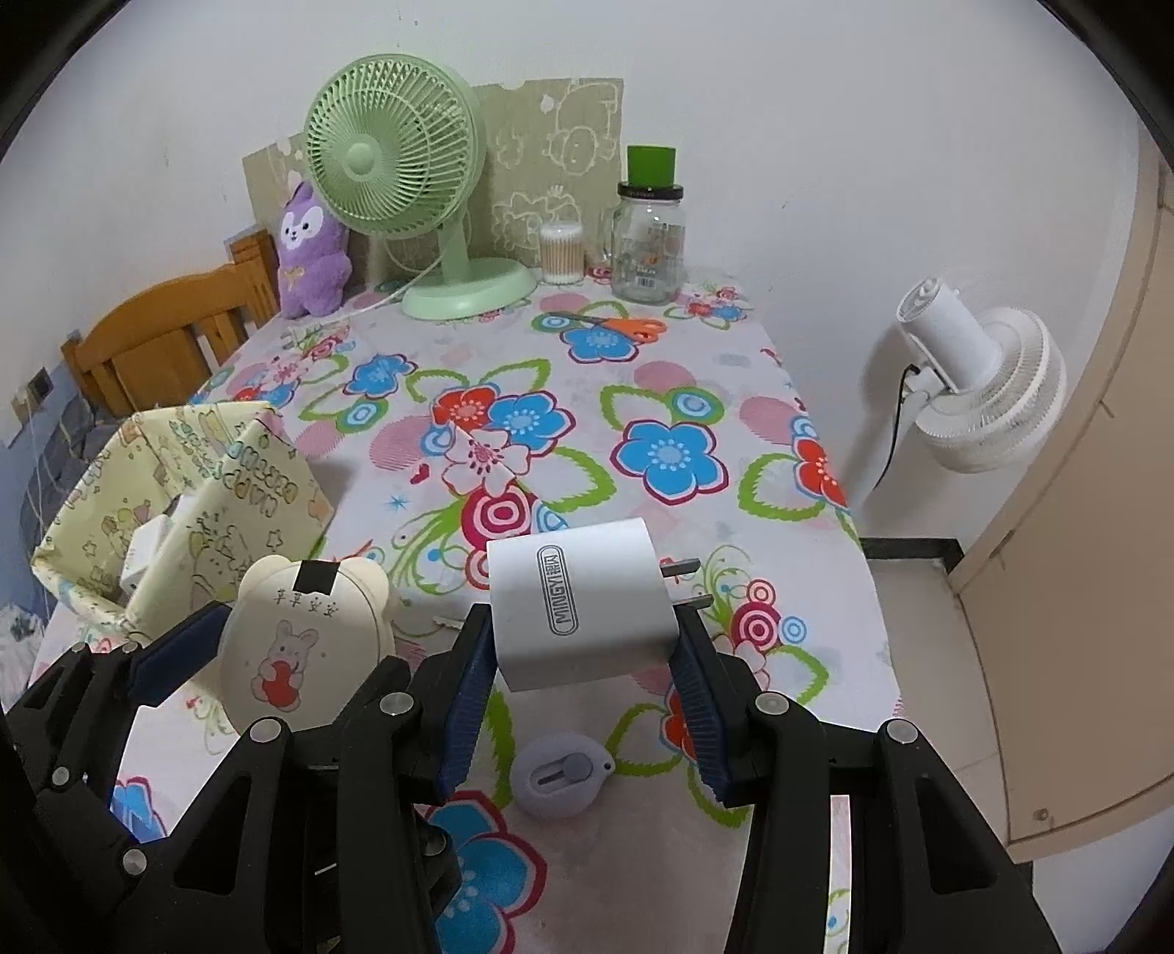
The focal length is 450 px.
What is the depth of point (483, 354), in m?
0.411
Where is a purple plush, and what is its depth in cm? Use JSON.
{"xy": [312, 243], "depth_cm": 46.1}
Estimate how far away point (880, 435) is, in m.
0.757
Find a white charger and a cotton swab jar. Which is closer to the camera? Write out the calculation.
White charger: pixel (580, 604), depth: about 10.9 cm
Cotton swab jar: pixel (560, 240), depth: about 48.8 cm
Compare the depths: 10.9 < 48.8
Closer: white charger
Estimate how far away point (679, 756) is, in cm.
17.9
